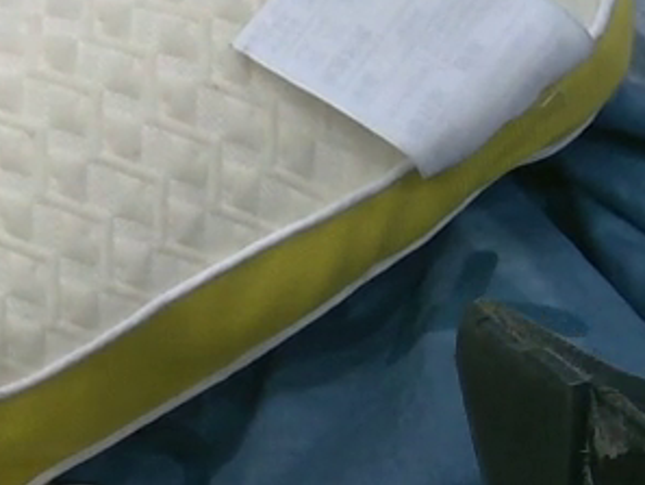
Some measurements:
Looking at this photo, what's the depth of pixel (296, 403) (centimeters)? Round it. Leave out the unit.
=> 23
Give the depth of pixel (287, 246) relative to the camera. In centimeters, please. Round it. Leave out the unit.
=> 21
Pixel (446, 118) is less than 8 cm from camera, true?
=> No
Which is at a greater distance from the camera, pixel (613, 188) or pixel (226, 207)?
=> pixel (613, 188)
